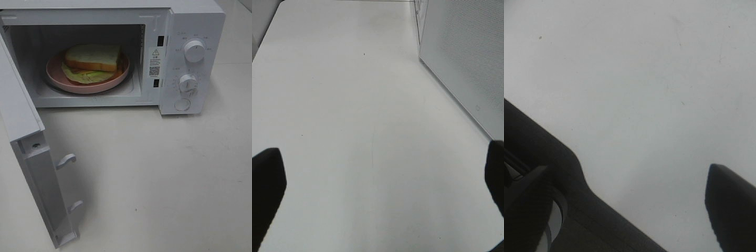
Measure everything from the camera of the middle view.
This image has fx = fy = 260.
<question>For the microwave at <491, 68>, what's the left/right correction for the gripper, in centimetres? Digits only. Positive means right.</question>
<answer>+15.2</answer>
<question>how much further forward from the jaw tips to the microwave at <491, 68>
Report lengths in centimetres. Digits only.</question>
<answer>26.1</answer>
